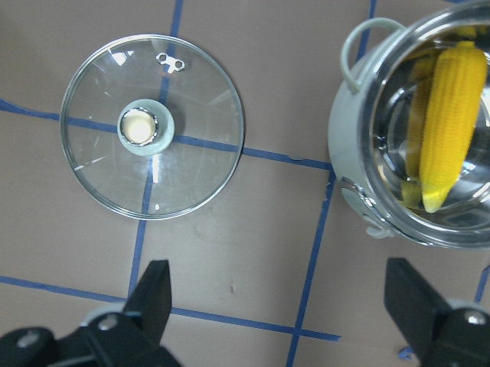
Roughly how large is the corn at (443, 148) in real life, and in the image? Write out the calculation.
Physical size ≈ 18.4 cm
Endpoints: (430, 212), (467, 40)
Size in pixels = √((467 − 430)² + (212 − 40)²) = 176 px
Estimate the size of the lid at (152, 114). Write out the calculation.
Physical size ≈ 23.8 cm
Endpoints: (152, 34), (152, 219)
Size in pixels = 219 − 34 = 185 px
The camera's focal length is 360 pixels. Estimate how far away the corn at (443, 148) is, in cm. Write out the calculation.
Distance from the camera = focal length × physical size / size in pixels = 360 × 18.4 / 176 = 37.6 cm
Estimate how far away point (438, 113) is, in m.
0.384
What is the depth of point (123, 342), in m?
0.090
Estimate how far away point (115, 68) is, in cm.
45.8
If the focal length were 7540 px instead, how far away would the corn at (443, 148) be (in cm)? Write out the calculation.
Distance from the camera = focal length × physical size / size in pixels = 7540 × 18.4 / 176 = 788.3 cm
